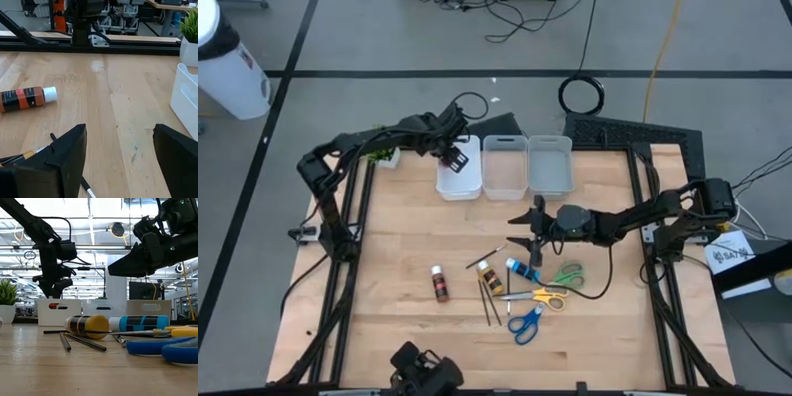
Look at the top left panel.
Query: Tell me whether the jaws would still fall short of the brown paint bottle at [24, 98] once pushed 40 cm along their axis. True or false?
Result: False.
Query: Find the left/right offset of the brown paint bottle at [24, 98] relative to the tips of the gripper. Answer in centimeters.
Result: Left 13.9 cm.
